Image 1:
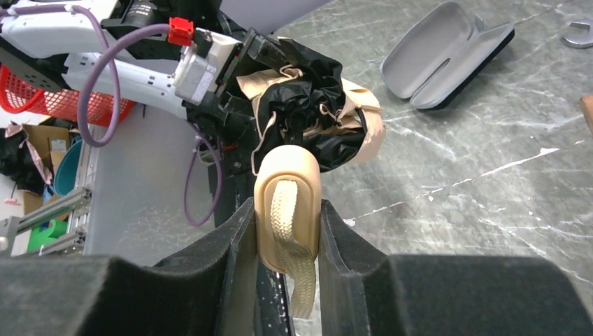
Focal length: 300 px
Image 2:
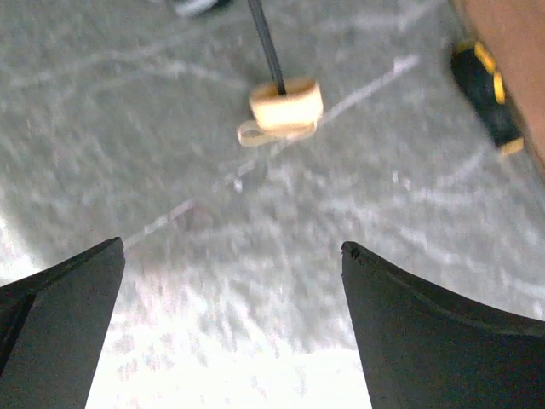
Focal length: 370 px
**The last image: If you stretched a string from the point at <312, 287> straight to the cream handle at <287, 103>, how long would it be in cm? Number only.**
14

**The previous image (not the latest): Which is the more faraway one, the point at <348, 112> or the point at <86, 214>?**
point at <86, 214>

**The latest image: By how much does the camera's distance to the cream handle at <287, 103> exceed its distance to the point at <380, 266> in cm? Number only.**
17

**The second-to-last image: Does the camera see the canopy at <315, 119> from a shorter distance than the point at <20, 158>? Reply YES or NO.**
YES

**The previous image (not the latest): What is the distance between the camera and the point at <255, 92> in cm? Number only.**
31

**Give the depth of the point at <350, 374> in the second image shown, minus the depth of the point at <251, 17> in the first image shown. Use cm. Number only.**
-48

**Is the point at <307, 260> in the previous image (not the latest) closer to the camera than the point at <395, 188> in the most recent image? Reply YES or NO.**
YES

